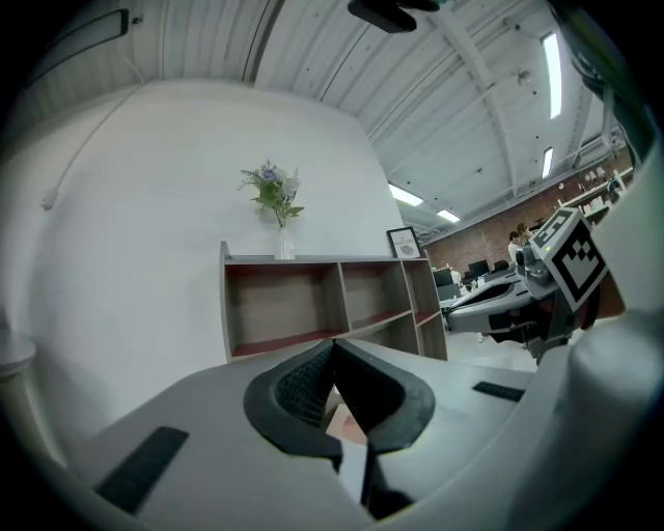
1. how far away is the surface at (234, 201) from the camera in this shot
Answer in a sentence.
The z-distance from the camera to the surface at (234, 201) is 51.4 cm.
2. Camera-to-surface at (384, 254) range? Answer in a sentence.
The surface at (384, 254) has a depth from the camera of 82.7 cm.
3. Give the depth of the surface at (355, 179) relative to the camera. Answer in a sentence.
The distance between the lens and the surface at (355, 179) is 91.5 cm.
4. For this image, determine the depth of the surface at (379, 270). Answer in a sentence.
Looking through the camera, the surface at (379, 270) is about 75.4 cm away.
5. Report the depth value at the surface at (455, 197). Answer in a sentence.
From where the picture was taken, the surface at (455, 197) is about 334.2 cm away.
6. How far away from the viewer does the surface at (388, 201) sit? Answer in a sentence.
The surface at (388, 201) lies at roughly 102.7 cm from the camera.
7. What depth would a depth sensor at the camera report for the surface at (210, 185)? Answer in a sentence.
The surface at (210, 185) has a depth from the camera of 47.8 cm.
8. How far do you reckon the surface at (210, 185) is from the surface at (455, 197)? Answer in a sentence.
The real-world distance between the surface at (210, 185) and the surface at (455, 197) is approximately 492.6 cm.
